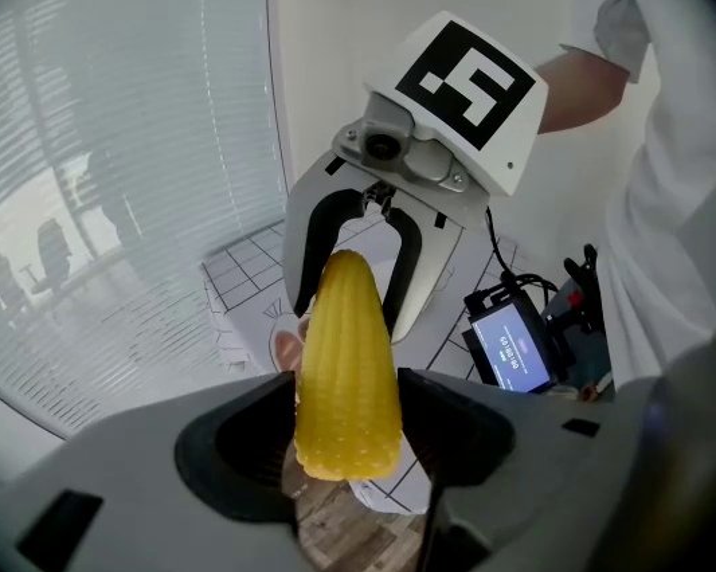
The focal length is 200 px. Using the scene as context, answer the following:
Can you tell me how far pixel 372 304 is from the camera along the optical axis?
11.5 centimetres

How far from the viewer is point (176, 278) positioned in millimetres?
388

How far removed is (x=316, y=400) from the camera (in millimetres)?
79

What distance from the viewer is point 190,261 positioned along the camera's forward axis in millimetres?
401

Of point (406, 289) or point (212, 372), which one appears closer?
point (406, 289)

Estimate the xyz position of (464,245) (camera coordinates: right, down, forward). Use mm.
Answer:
(252, -94, 448)

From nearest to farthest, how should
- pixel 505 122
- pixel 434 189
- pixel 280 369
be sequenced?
pixel 505 122 < pixel 434 189 < pixel 280 369

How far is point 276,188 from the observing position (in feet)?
1.644

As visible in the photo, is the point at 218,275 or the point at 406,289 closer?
the point at 406,289

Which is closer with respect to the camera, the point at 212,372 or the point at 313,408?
the point at 313,408

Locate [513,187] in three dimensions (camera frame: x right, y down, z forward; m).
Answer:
(0.079, -0.048, 0.082)

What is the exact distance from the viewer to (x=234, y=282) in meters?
0.361

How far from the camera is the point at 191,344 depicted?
0.485 m

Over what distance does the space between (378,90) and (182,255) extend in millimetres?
525

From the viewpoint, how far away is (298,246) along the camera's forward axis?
0.424 ft

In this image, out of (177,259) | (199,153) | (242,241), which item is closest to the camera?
(199,153)

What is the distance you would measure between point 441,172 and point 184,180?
0.496 meters

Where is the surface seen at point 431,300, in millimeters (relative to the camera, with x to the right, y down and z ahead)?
(125, 24, 335)

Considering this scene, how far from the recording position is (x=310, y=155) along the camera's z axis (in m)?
0.520

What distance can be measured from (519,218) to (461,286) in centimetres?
27.4

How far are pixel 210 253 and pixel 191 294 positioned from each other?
0.125m

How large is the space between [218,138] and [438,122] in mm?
493

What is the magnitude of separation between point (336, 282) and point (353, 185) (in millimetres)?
62
